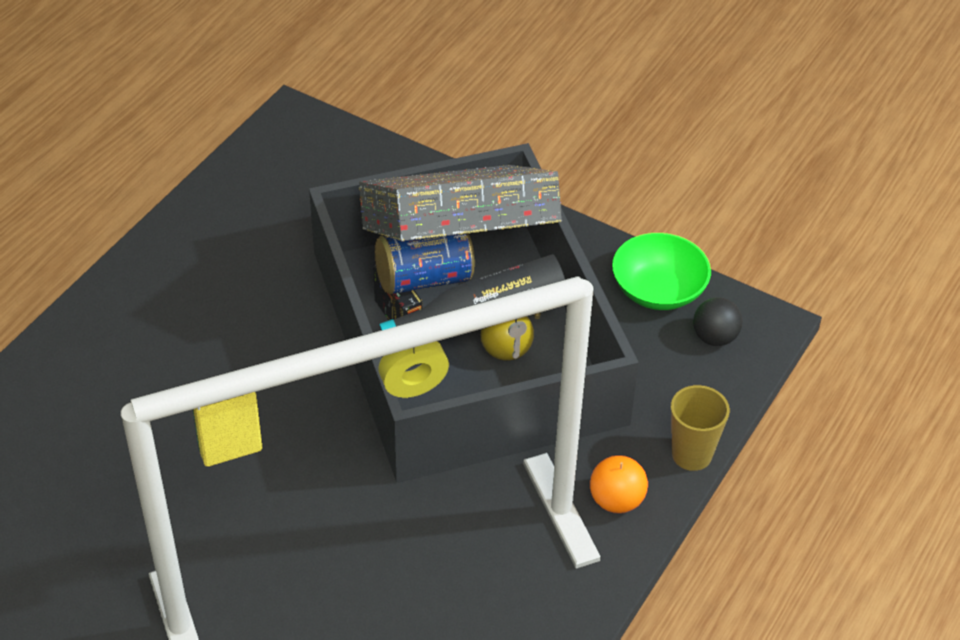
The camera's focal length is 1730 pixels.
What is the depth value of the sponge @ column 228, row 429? Maybe 5.6 feet.
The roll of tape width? Probably around 0.2 feet.
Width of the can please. It's about 0.2 feet across.
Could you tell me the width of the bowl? 0.4 feet or so.
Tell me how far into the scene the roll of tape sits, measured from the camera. Approximately 5.8 feet.
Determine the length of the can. close to 0.4 feet
